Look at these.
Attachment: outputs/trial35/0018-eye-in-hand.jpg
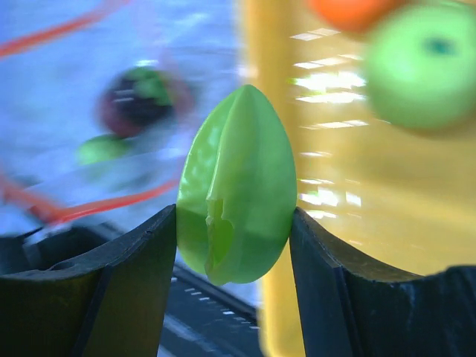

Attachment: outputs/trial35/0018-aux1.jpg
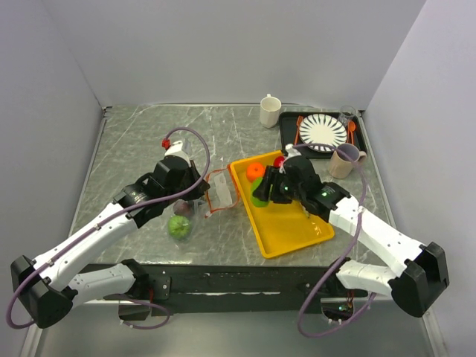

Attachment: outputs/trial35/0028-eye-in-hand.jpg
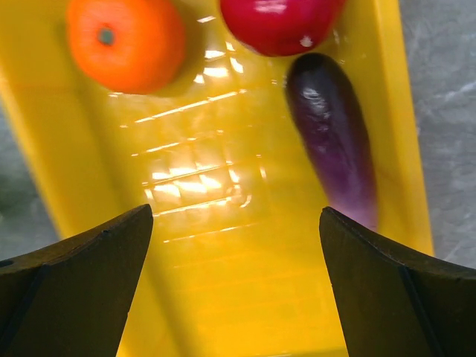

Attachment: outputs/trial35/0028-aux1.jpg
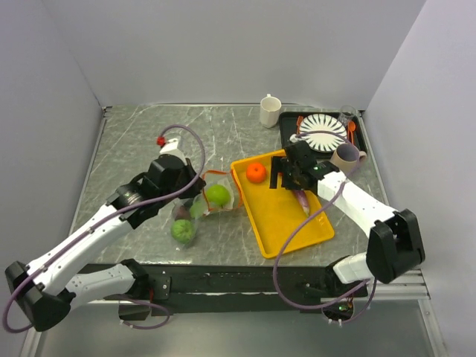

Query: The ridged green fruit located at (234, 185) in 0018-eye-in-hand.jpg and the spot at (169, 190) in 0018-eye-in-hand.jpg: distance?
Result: Best guess: 282 mm.
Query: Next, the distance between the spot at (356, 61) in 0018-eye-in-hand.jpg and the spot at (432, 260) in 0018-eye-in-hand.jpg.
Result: About 182 mm.
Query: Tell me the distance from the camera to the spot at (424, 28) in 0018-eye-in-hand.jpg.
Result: Looks like 171 mm.
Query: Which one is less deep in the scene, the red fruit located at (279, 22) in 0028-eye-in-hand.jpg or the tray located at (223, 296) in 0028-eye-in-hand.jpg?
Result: The red fruit is closer.
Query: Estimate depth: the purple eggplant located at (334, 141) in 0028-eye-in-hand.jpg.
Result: The purple eggplant located at (334, 141) in 0028-eye-in-hand.jpg sits about 184 mm away.
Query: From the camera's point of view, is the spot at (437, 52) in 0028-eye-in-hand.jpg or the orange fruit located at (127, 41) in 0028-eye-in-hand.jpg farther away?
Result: I'd go with the spot at (437, 52) in 0028-eye-in-hand.jpg.
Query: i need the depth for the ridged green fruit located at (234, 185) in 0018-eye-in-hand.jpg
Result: I'd say 122 mm.
